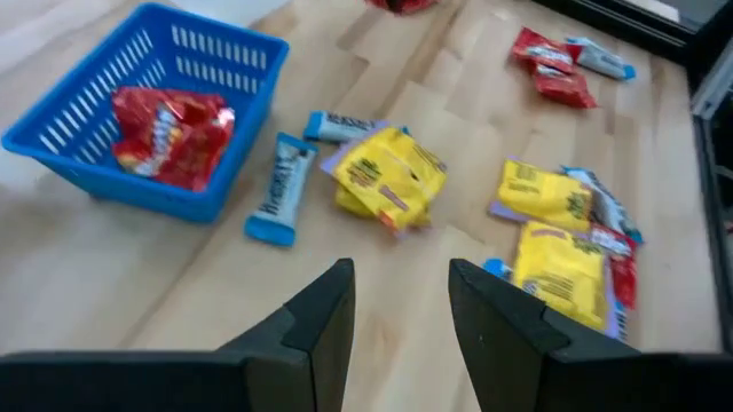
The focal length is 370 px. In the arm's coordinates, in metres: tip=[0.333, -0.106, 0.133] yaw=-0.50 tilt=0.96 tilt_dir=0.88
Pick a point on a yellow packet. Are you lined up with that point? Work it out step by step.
Yellow packet: pixel (387, 177)
Where the gripper would land if it went straight down: (329, 364)
Error right in the image ≈ 0.030 m
Error up in the image ≈ 0.123 m
Image right, in the arm's axes = (cos(yaw), sin(yaw)) = (cos(-0.50), sin(-0.50)) = (0.878, -0.479)
Image up, in the arm's axes = (-sin(yaw), cos(yaw)) = (0.479, 0.878)
Move = error right × image right + error up × image up = 0.030 × (0.878, -0.479) + 0.123 × (0.479, 0.878) = (0.085, 0.094) m
Goal = tip + move = (0.333, -0.106) + (0.085, 0.094) = (0.418, -0.012) m
Length of the move = √(0.085² + 0.094²) = 0.127 m
Lined up (within 0.02 m)? 0.127 ≥ 0.02, so no
